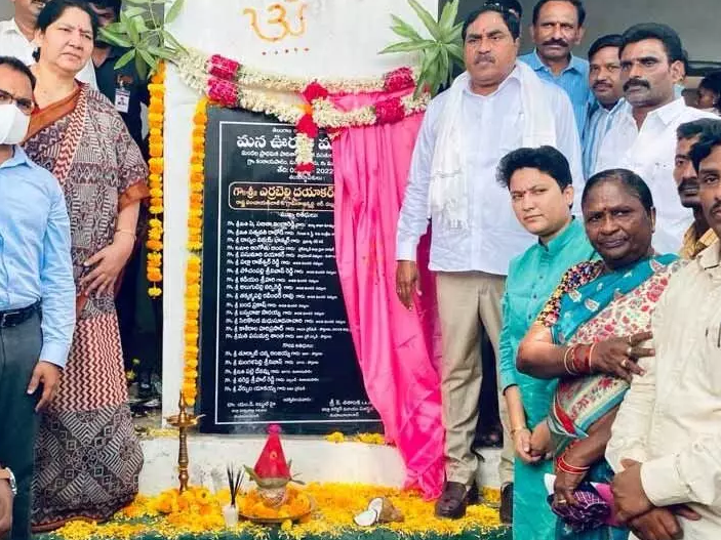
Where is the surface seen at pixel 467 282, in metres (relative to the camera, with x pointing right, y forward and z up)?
(0.51, 4.25, -0.06)

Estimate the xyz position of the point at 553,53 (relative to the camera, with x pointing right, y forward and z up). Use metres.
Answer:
(1.03, 4.77, 1.16)

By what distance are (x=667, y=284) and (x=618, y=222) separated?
258 millimetres

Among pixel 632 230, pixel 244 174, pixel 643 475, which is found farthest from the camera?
pixel 244 174

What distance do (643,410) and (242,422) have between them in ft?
8.75

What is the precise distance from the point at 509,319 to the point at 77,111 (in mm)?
2185

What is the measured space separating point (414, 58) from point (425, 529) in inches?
96.1

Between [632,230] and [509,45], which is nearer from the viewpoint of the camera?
[632,230]

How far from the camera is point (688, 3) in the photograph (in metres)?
7.28

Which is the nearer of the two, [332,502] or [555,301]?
[555,301]

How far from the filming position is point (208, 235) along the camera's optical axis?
4.61 meters

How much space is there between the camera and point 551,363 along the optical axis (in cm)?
281

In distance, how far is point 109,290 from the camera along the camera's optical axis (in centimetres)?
412

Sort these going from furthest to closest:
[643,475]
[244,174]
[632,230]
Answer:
[244,174] → [632,230] → [643,475]

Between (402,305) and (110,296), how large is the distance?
149cm

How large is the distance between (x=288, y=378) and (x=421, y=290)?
2.78ft

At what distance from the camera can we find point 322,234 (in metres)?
4.70

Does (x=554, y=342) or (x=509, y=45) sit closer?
(x=554, y=342)

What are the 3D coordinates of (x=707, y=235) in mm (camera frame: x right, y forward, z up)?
(1212, 3145, 123)

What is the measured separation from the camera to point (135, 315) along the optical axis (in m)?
5.25

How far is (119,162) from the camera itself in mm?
4180

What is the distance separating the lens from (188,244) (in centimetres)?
459

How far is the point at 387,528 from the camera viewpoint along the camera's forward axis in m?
4.11
